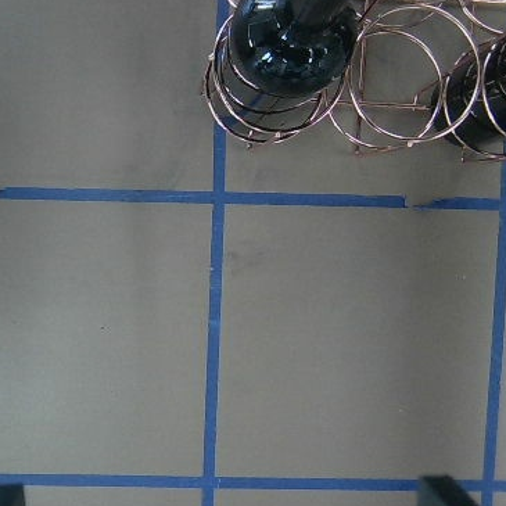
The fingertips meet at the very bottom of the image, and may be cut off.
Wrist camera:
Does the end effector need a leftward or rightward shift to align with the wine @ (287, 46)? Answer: right
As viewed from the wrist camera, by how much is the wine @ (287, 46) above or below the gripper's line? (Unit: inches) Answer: 6.1 up
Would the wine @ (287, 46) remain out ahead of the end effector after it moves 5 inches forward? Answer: yes
